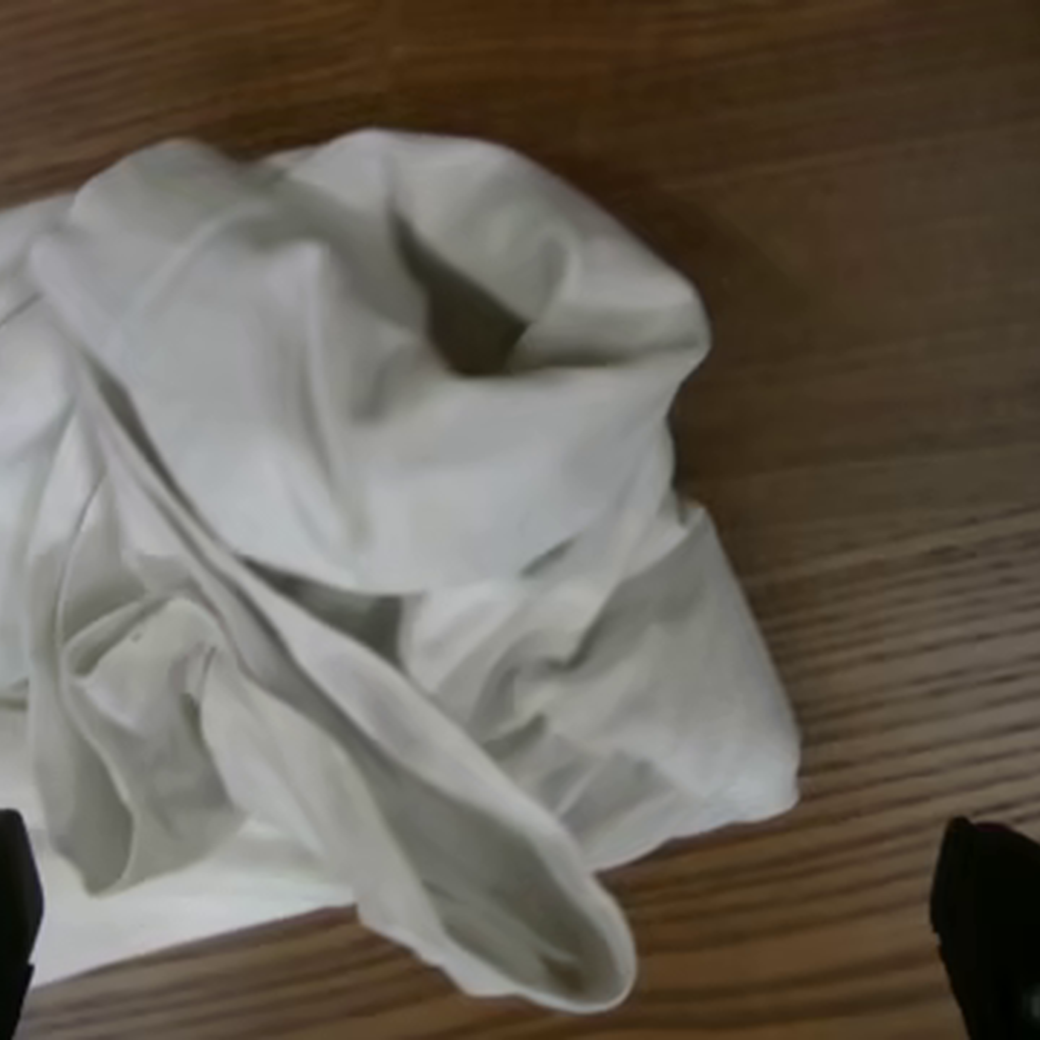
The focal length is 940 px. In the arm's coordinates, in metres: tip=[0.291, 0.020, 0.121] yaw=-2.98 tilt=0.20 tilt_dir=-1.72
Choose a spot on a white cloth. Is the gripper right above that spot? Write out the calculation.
White cloth: at (145, 530)
Going straight down, the gripper lands at: (480, 595)
Error right in the image ≈ -0.065 m
Error up in the image ≈ 0.011 m
Image right, in the arm's axes = (cos(yaw), sin(yaw)) = (cos(-2.98), sin(-2.98)) = (-0.987, -0.161)
Image up, in the arm's axes = (-sin(yaw), cos(yaw)) = (0.161, -0.987)
Move = error right × image right + error up × image up = -0.065 × (-0.987, -0.161) + 0.011 × (0.161, -0.987) = (0.066, 0.000) m
Goal = tip + move = (0.291, 0.020) + (0.066, 0.000) = (0.357, 0.020) m
Distance to move = √(0.066² + 0.000²) = 0.066 m
Lined up (within 0.02 m)? 0.066 ≥ 0.02, so no
